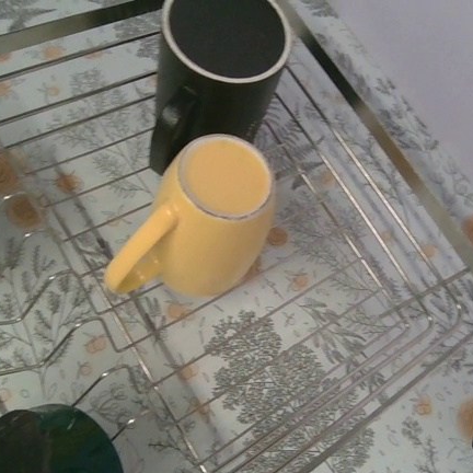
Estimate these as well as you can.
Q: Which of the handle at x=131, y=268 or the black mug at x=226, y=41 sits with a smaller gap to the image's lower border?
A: The handle.
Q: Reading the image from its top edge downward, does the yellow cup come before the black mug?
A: No.
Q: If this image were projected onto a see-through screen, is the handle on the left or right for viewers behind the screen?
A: Right.
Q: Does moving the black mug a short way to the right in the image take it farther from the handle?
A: Yes.
